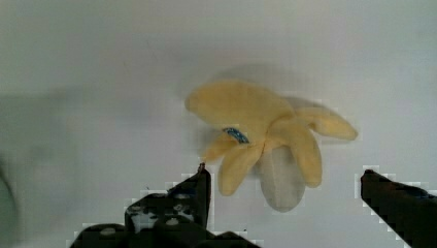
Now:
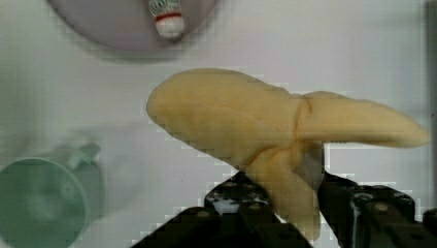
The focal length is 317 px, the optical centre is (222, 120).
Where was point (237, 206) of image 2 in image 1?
on the gripper
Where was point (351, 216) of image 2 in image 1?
on the gripper
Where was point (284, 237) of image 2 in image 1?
on the gripper
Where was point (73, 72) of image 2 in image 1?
out of view
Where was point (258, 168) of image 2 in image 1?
moved
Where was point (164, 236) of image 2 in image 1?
on the gripper
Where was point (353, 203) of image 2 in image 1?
on the gripper
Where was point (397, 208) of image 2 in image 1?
on the gripper
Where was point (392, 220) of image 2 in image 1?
on the gripper
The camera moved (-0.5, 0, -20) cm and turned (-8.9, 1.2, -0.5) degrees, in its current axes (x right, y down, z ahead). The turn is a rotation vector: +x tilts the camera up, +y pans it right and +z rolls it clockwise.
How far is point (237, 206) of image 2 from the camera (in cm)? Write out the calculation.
Same point in image 1: it moves with the camera, so can't triangulate
Depth ≈ 11.4 cm
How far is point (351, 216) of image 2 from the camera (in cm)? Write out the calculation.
Same point in image 1: it moves with the camera, so can't triangulate
Depth ≈ 12.3 cm
